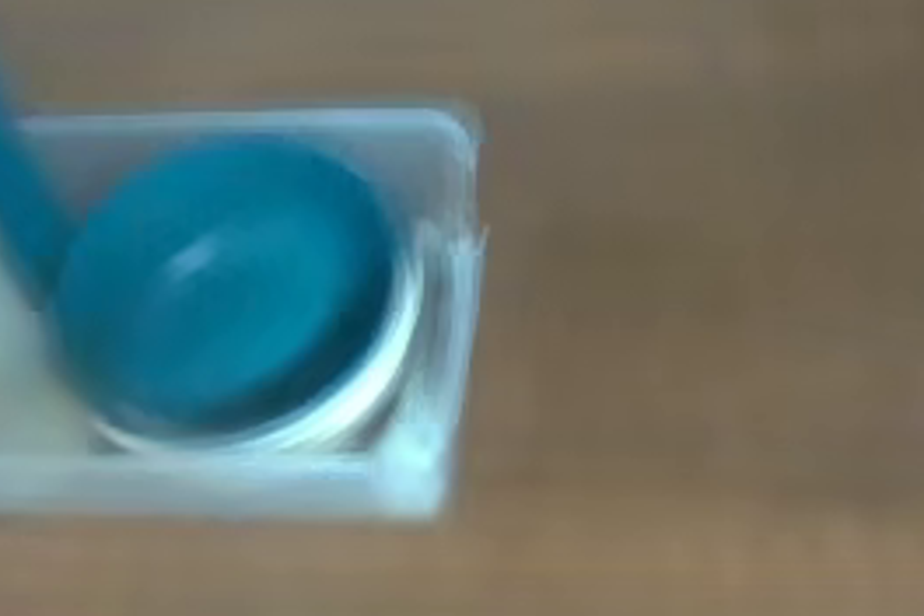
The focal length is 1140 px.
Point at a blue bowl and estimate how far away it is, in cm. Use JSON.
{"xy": [225, 274], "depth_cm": 59.8}
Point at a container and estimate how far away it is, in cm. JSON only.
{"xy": [383, 477], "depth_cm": 51.1}
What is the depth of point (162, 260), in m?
0.59
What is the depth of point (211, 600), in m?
0.54
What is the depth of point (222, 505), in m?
0.55
